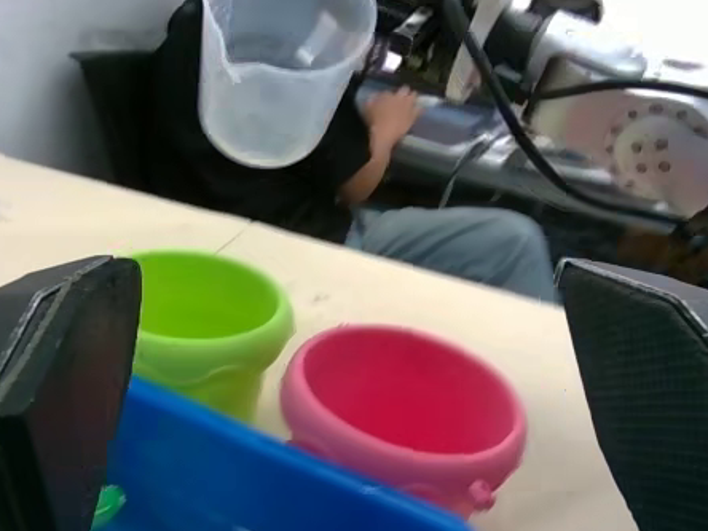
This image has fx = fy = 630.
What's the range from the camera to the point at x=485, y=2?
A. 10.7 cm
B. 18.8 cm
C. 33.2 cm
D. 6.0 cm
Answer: C
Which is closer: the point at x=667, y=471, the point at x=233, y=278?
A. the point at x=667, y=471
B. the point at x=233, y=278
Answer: A
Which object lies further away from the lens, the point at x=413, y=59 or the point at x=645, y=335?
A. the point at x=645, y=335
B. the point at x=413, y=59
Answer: B
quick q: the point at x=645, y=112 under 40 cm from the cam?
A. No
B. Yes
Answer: B
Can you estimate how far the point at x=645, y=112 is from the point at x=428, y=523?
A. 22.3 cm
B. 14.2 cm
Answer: A
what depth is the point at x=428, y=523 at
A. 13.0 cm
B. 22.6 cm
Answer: B
